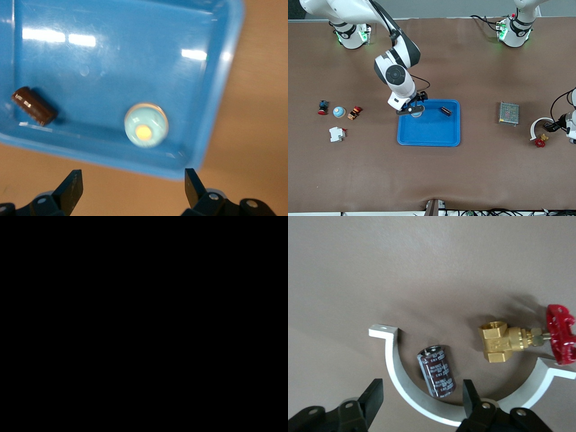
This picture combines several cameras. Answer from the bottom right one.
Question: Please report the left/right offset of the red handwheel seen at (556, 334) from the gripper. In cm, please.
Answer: right: 11.0 cm

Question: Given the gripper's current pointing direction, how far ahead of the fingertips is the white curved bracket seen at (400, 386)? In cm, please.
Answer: 2.0 cm

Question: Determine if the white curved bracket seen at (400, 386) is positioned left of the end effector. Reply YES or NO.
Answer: YES

